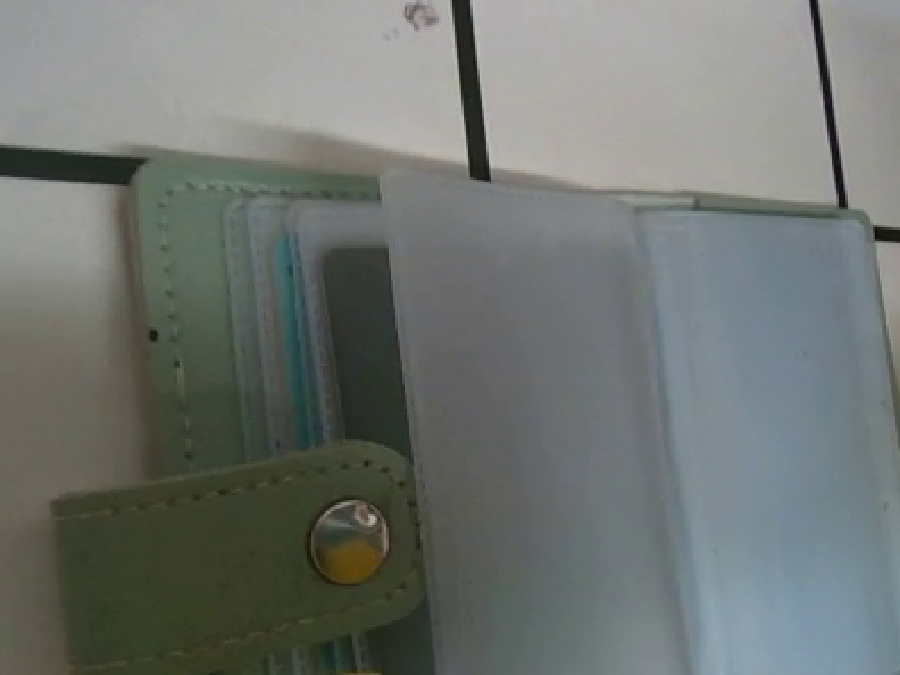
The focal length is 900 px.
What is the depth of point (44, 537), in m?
0.105
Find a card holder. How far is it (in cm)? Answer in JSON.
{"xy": [517, 523], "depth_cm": 13.4}
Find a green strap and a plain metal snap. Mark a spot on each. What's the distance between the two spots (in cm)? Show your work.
Green strap: at (221, 555), depth ≈ 10.1 cm
Plain metal snap: at (348, 542), depth ≈ 10.5 cm
Difference in the image plane ≈ 1.3 cm
Depth difference = 10.5 - 10.1 = 0.4 cm
Straight-line distance = sqrt(difference in the image plane^2 + depth difference^2) = sqrt(1.3^2 + 0.4^2) = 1.4 cm
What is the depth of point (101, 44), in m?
0.116
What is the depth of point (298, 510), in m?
0.104
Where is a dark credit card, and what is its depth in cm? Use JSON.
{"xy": [369, 344], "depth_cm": 12.3}
